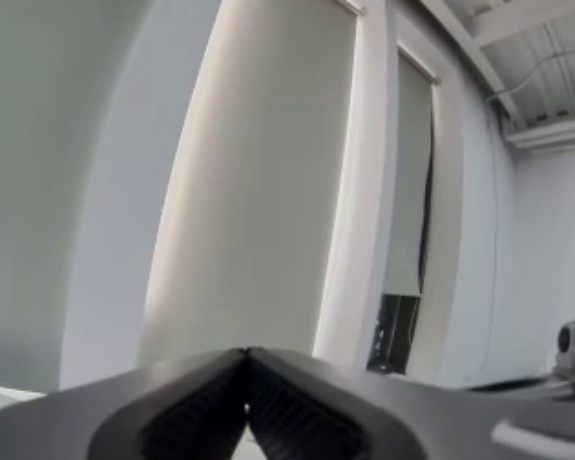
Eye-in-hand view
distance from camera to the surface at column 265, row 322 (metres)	1.07
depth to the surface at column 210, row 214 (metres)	0.93
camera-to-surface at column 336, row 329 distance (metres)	1.16
